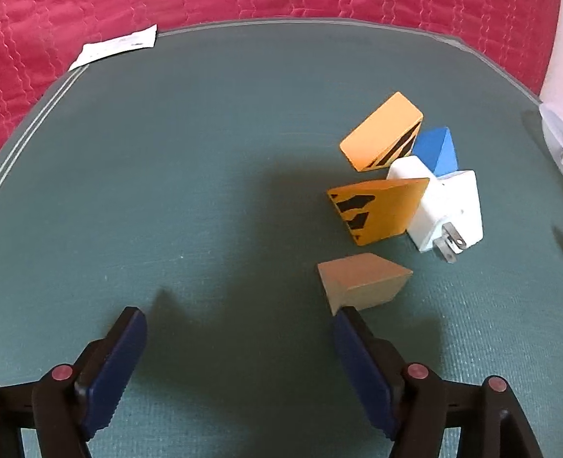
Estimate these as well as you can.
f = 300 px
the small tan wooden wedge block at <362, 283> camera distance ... 11.4 cm
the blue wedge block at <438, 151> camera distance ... 15.9 cm
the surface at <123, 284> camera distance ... 13.3 cm
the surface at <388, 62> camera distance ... 31.8 cm
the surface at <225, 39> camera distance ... 36.1 cm
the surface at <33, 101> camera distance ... 45.0 cm
